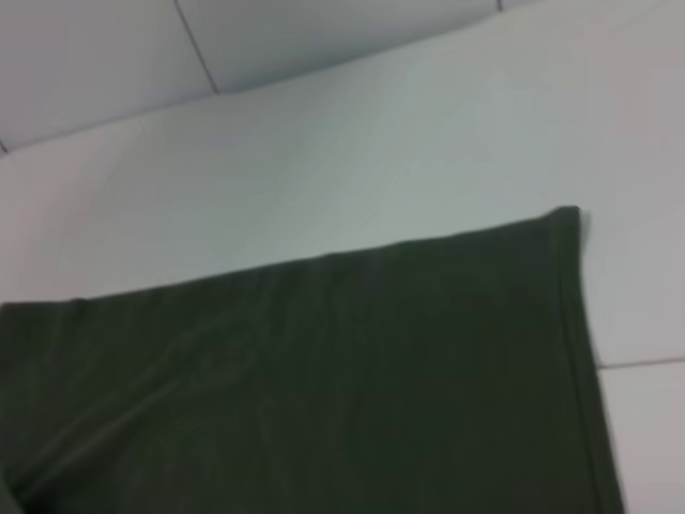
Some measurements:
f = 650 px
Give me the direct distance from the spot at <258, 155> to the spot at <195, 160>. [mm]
94 mm
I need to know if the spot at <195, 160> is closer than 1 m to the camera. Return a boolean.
true
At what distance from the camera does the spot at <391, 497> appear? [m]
0.29 m
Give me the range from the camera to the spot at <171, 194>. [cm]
66 cm
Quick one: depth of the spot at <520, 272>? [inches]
15 in
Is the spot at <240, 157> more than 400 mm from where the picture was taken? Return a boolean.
true
